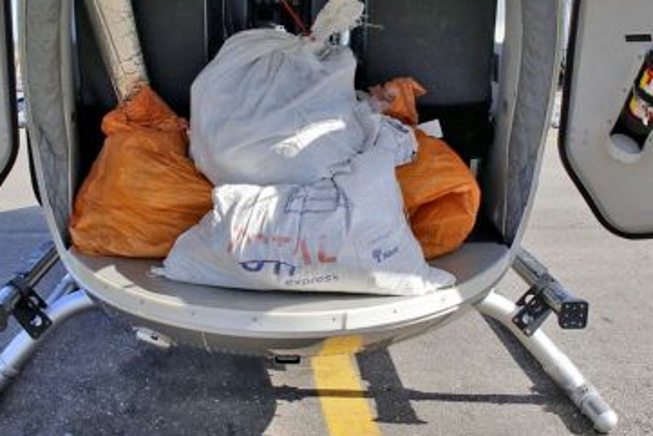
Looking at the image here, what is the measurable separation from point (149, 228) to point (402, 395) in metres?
1.44

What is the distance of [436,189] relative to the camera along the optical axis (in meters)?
2.64

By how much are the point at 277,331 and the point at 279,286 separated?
189mm

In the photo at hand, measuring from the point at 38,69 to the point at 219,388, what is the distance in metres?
1.61

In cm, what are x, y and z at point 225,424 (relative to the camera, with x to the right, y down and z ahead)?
(-43, 85, 307)

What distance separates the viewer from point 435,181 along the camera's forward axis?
2.66 meters

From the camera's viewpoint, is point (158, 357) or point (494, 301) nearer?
point (494, 301)

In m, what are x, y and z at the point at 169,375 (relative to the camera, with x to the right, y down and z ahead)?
(-0.74, 0.73, 3.43)

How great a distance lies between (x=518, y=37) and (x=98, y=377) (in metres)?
2.41

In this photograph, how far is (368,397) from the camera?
131 inches

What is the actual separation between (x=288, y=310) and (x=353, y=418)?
1204 millimetres

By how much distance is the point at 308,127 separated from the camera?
2.48 meters

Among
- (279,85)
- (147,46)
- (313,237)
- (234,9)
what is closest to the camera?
(313,237)

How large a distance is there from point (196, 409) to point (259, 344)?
119 centimetres

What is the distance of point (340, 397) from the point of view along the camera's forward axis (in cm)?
333

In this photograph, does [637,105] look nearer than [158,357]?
Yes

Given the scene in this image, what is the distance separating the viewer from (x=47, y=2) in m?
2.57

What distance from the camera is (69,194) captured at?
9.17 ft

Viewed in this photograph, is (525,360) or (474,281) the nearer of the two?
(474,281)

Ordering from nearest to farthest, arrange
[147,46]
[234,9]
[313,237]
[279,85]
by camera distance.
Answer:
[313,237], [279,85], [147,46], [234,9]

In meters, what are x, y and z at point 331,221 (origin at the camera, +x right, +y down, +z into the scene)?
(0.01, 0.01, 2.23)

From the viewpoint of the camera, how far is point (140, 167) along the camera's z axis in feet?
8.60

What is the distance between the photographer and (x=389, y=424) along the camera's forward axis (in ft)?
10.2
